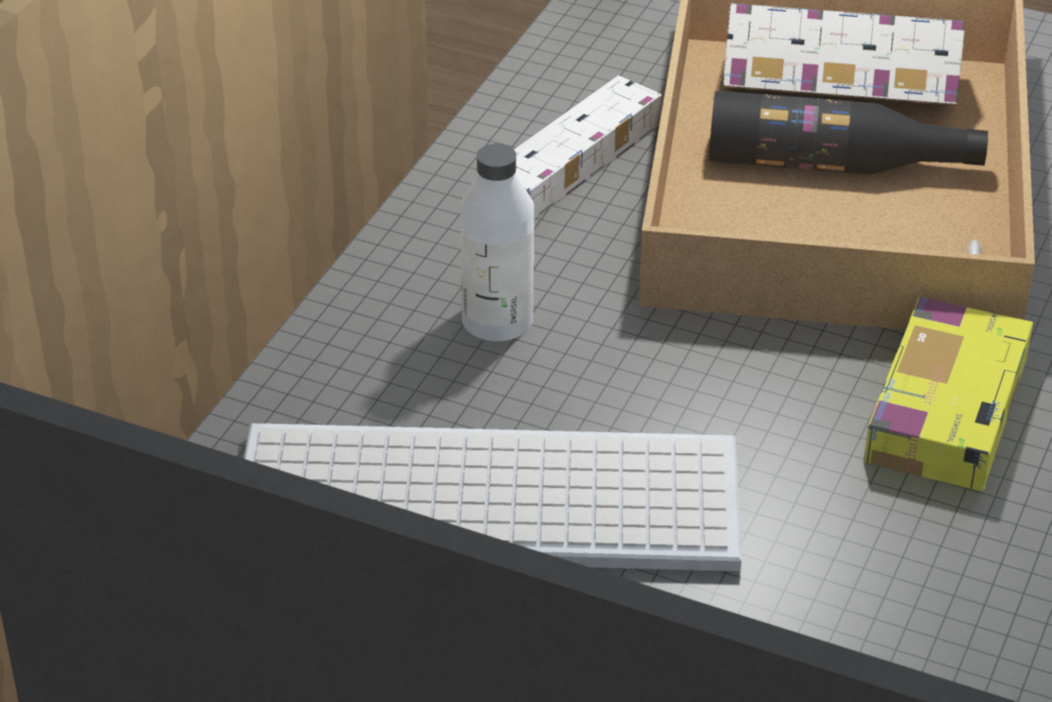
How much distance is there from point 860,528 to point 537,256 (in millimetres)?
391

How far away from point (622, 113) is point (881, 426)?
17.44 inches

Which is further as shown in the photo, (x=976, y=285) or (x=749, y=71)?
(x=749, y=71)

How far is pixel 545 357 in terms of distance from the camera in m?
1.80

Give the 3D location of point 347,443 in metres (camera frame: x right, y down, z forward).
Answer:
(-0.130, 0.067, 1.703)

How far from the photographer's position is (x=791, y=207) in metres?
1.95

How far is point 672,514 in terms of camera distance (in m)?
1.65

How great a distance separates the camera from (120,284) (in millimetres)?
2043

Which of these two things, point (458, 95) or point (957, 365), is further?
point (458, 95)

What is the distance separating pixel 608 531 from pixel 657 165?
0.37m

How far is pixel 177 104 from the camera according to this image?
205.4cm

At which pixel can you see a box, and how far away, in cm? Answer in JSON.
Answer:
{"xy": [586, 140], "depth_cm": 197.0}

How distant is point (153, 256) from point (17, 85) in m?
0.31

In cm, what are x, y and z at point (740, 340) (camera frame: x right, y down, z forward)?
(16.8, -0.8, 182.1)

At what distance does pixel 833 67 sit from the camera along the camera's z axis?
2.01 meters

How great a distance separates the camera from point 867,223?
193.4 centimetres

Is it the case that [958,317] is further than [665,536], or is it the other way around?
[958,317]

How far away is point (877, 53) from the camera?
2009 mm
